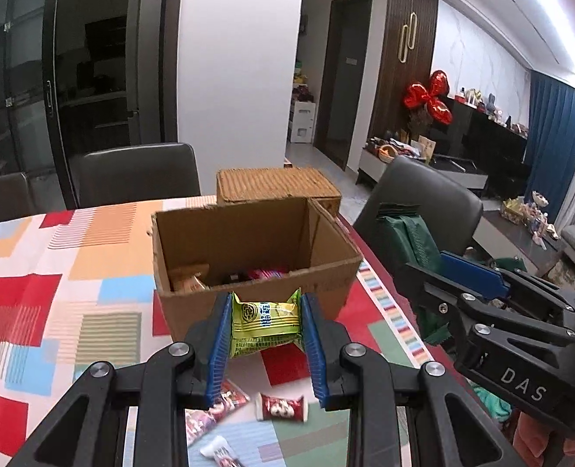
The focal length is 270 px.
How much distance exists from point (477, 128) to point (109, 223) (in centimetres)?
384.0

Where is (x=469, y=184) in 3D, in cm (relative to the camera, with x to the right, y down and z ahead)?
(225.1, -59.2, 271.3)

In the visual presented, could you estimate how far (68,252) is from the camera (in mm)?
427

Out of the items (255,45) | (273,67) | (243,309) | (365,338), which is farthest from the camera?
(273,67)

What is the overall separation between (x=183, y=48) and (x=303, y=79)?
2.951 metres

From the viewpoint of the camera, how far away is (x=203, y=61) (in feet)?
3.461

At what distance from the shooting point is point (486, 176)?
9.148 ft

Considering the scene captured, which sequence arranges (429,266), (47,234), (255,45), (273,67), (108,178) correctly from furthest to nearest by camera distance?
(273,67) → (255,45) → (108,178) → (47,234) → (429,266)

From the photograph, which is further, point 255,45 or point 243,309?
point 255,45

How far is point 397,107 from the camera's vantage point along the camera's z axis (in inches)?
90.97

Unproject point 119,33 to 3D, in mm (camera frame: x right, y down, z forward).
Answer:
(-1938, -2407, 2060)

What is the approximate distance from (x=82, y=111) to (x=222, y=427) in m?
3.594

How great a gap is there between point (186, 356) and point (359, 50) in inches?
128.24

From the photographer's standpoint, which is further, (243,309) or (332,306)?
(332,306)

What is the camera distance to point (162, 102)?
1.119 m

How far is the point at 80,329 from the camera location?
1.003ft

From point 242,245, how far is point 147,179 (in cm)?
46.8

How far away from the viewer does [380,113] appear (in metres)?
2.316

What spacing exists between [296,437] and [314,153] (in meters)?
3.403

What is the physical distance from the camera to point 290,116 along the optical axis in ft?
11.431

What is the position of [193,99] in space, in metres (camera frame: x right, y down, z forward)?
(-0.455, -0.668, 1.156)

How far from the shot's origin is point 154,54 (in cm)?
102.7

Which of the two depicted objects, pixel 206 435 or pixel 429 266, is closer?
pixel 429 266
